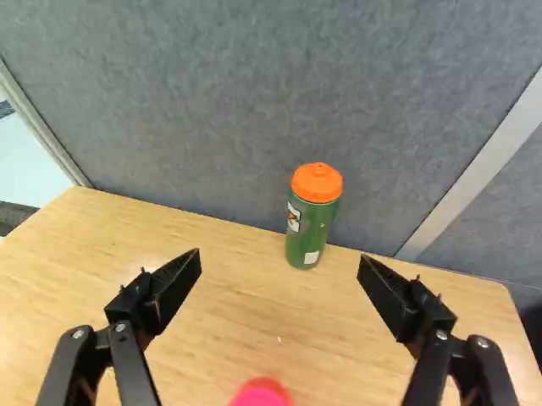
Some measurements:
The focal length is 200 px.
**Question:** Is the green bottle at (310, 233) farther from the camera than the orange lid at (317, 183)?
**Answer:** Yes.

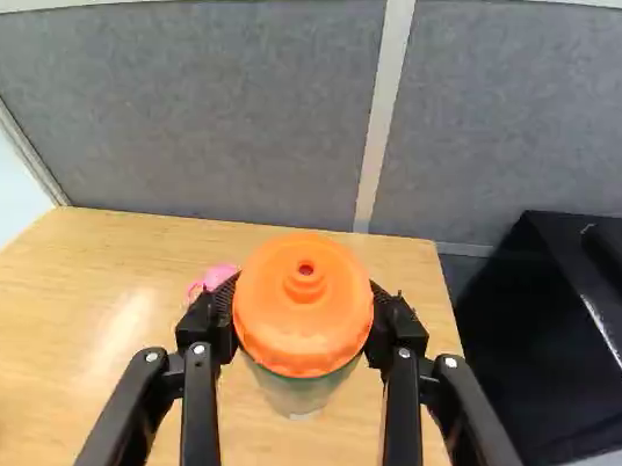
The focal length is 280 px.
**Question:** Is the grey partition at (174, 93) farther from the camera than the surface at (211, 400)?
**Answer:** Yes.

